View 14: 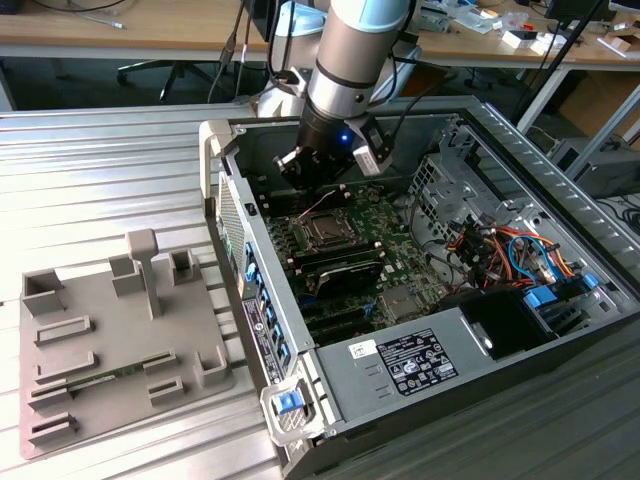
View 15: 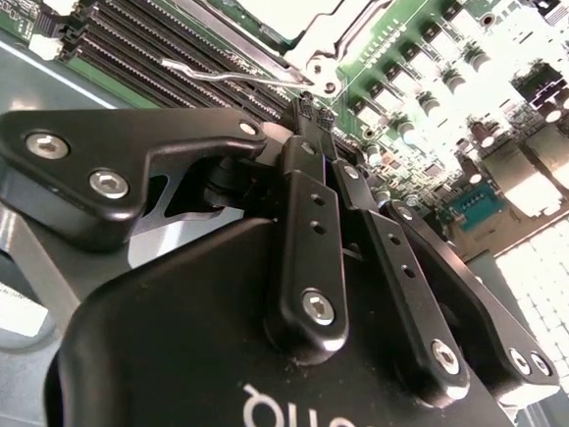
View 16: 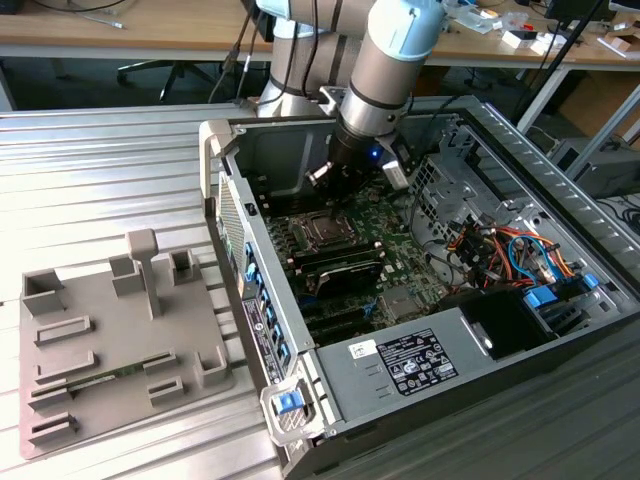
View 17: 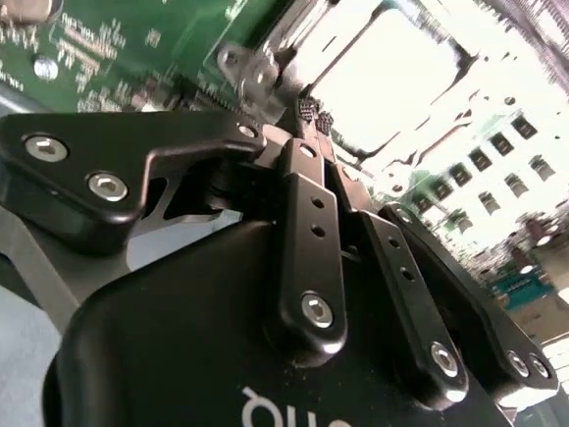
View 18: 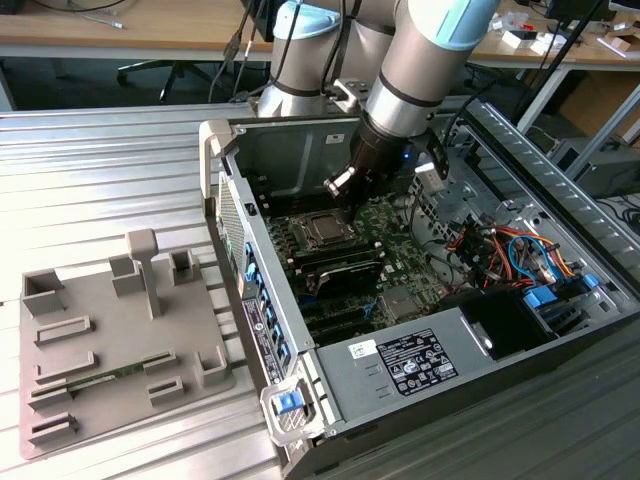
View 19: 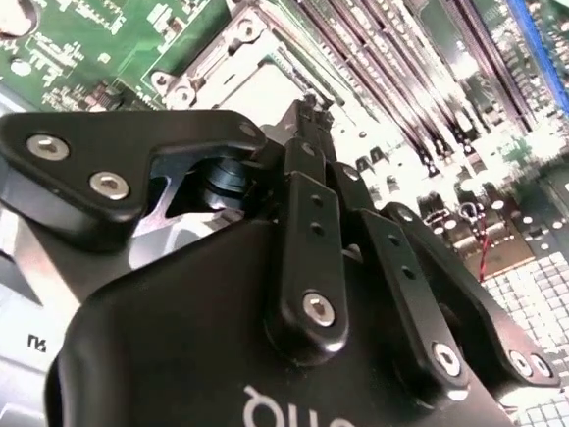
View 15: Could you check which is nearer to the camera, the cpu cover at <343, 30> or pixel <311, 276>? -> pixel <311, 276>
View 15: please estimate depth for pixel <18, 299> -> Pixel <18, 299> sits about 10.2 cm away.
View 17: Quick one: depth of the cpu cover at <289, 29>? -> 12.9 cm, roughly.
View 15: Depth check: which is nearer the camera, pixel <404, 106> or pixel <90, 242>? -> The nearer one is pixel <90, 242>.
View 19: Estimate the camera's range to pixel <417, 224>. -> 13.1 cm.
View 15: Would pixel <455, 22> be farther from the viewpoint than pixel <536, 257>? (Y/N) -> N.
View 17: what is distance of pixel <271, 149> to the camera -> Close to 12.9 cm.
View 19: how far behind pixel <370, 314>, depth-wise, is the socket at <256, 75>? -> Roughly 9.5 cm farther from the camera.
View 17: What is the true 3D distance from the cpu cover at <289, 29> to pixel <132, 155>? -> ~7.4 cm
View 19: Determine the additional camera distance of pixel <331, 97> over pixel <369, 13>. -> About 2.7 cm.
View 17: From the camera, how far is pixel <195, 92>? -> That's 14.4 cm.
